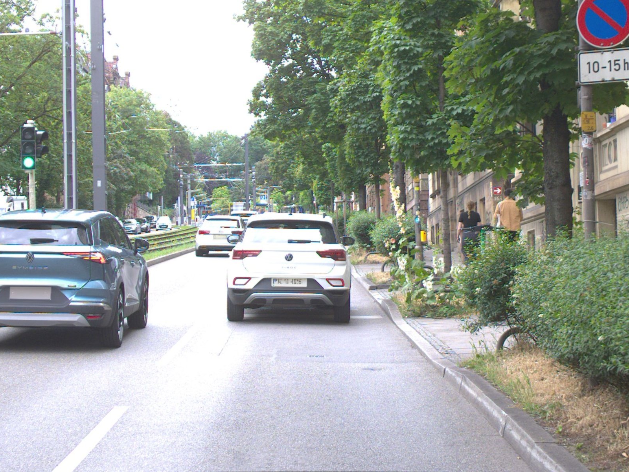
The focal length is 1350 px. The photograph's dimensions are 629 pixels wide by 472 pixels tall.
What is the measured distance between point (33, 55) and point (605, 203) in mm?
51606

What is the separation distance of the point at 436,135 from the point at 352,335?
4478 millimetres

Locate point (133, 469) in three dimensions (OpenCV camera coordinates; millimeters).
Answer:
(-1095, 1402, 8169)

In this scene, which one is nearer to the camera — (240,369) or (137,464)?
(137,464)

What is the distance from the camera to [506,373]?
11026 mm

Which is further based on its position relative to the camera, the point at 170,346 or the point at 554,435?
the point at 170,346

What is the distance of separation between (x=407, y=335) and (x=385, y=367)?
3781 millimetres

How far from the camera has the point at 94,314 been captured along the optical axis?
46.0 ft

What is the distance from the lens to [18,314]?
13.9 metres

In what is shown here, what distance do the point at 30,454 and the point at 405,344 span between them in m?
8.29

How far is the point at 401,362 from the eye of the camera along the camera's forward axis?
46.6ft

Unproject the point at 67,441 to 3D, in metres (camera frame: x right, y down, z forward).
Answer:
(-1.66, 1.37, 9.03)

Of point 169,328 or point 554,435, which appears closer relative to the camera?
point 554,435

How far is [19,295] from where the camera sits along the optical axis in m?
13.9

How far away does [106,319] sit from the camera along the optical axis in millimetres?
14055

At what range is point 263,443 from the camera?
9.08 meters

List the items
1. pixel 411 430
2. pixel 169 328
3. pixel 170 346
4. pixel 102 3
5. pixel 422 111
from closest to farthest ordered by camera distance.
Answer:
1. pixel 411 430
2. pixel 170 346
3. pixel 169 328
4. pixel 422 111
5. pixel 102 3

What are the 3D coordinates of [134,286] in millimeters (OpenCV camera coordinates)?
(-2120, 595, 15844)

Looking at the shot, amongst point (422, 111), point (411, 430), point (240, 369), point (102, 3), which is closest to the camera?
point (411, 430)

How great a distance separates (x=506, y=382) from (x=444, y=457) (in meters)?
2.26

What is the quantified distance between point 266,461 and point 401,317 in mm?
11613

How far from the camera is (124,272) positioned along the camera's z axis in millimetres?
14692

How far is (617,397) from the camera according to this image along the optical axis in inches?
349
